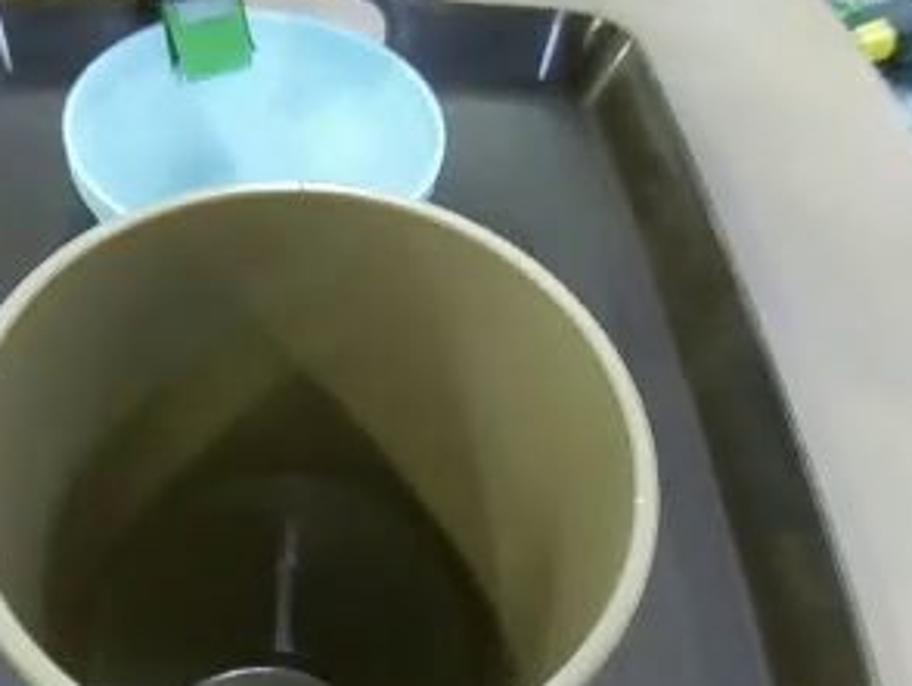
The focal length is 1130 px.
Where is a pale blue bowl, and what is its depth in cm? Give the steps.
Pixel: (324, 107)
Edges: (62, 123), (436, 97)
Span in pixels = √((436 − 62)² + (123 − 97)²) = 375 px
Actual span ≈ 11.4 cm
Distance from the camera = focal length × actual span / span in pixels = 1130 × 11.4 / 375 = 34.4 cm
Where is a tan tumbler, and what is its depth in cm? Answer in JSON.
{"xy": [305, 485], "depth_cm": 21.7}
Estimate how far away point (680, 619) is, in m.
0.311
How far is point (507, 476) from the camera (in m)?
0.175
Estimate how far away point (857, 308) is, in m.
0.391
